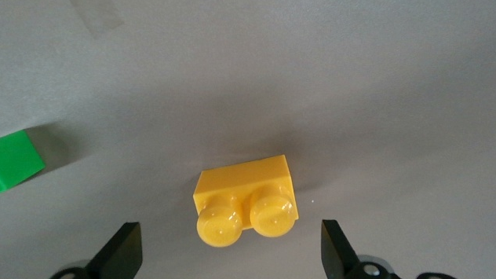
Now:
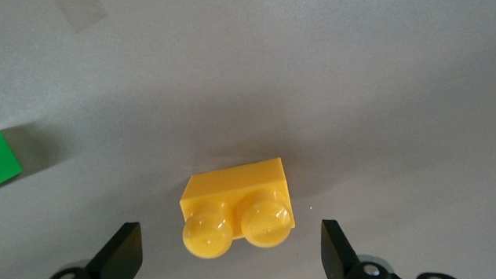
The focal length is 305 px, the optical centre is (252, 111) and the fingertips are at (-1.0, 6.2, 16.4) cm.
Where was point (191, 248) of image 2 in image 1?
[205, 238]
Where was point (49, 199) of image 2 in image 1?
[70, 192]
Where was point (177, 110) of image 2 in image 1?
[189, 110]
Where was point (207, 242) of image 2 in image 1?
[219, 232]
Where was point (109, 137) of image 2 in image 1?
[125, 135]
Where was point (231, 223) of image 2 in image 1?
[241, 215]
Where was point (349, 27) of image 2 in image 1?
[350, 34]
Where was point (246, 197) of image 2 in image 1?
[254, 191]
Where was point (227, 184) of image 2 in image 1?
[235, 179]
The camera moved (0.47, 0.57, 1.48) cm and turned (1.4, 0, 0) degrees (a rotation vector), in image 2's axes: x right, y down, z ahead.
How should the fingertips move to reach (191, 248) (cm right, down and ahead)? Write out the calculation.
Match in image 1: (205, 238)
Lens distortion: small
Without the rotation = (205, 238) rotated by (-1.4, 0, 0) degrees = (205, 247)
Parallax in x = 205 - 191 = 14 px
Pixels from centre = 205 - 252 = -47 px
Depth = (focal length * move right - pixels from centre * move ahead) / parallax = (305 * 0.47 - (-47) * 1.48) / 14 = (143.35 - (-69.56)) / 14 = 212.91 / 14 = 15.2 cm
Right of the camera = (x - centre x) * depth / focal length = (191 - 252) * 15.2 / 305 = -3.0 cm
Down from the camera = (y - centre y) * depth / focal length = (248 - 111) * 15.2 / 305 = 6.8 cm
Offset = (right, down, depth) - fingertips = (-3.0, 6.8, 15.2) - (-1.0, 6.2, 16.4) = (-2.0, 0.6, -1.2) cm
Would closing now pinch that exact spot? yes
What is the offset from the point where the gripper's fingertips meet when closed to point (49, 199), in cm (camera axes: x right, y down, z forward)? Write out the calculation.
Match in image 1: (70, 192)
Lens distortion: small
Without the rotation = (70, 192) rotated by (-1.4, 0, 0) degrees = (69, 200)
Parallax in x = 69 - 49 = 20 px
Pixels from centre = 69 - 252 = -183 px
Depth = (focal length * move right - pixels from centre * move ahead) / parallax = (305 * 0.47 - (-183) * 1.48) / 20 = (143.35 - (-270.84)) / 20 = 414.19 / 20 = 20.7 cm
Right of the camera = (x - centre x) * depth / focal length = (49 - 252) * 20.7 / 305 = -13.8 cm
Down from the camera = (y - centre y) * depth / focal length = (199 - 111) * 20.7 / 305 = 6.0 cm
Offset = (right, down, depth) - fingertips = (-13.8, 6.0, 20.7) - (-1.0, 6.2, 16.4) = (-12.8, -0.2, 4.3) cm
Would closing now pinch that exact spot? no
